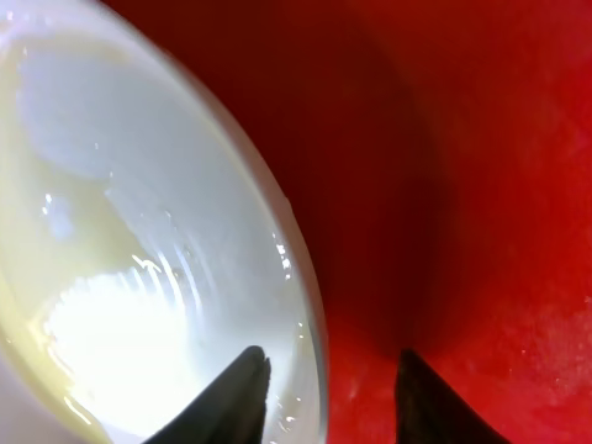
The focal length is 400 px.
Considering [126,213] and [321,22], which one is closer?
[321,22]

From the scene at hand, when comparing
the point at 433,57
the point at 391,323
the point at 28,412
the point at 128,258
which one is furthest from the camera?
the point at 28,412

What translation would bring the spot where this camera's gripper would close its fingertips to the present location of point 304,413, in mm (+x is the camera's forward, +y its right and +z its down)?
(18, -5, 20)

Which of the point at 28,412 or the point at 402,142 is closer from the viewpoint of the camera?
the point at 402,142

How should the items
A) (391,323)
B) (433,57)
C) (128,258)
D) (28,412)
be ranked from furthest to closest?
(28,412) > (128,258) > (391,323) > (433,57)

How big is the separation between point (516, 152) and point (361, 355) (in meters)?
0.064

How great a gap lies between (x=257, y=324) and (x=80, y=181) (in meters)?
0.065

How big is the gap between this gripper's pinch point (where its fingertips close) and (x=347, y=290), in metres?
0.020

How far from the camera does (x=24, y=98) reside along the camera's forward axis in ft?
0.387

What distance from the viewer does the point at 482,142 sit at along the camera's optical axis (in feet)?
0.258

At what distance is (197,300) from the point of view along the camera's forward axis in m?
0.114

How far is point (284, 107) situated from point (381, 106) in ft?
0.079

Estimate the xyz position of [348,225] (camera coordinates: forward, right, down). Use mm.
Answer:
(98, 13, 1)

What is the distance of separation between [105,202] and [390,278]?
0.268ft

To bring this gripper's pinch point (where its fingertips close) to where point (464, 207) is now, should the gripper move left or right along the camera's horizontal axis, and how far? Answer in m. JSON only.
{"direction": "right", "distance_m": 0.029}

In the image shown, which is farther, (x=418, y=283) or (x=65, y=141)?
(x=65, y=141)

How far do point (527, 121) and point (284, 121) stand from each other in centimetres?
5.3

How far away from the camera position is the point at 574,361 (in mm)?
82

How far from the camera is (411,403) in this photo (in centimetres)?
7.4

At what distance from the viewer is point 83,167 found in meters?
0.116

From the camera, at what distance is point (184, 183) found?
0.104 m

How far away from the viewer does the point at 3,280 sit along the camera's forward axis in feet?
0.498

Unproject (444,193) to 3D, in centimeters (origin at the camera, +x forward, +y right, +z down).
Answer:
(8.5, 3.2, -0.6)

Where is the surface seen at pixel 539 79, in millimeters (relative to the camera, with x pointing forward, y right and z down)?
(71, 46, -27)

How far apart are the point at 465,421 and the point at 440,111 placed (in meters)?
0.058

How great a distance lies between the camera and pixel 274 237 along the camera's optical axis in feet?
0.324

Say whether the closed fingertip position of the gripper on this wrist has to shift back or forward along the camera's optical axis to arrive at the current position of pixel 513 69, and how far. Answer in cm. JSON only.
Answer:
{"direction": "back", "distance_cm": 2.2}
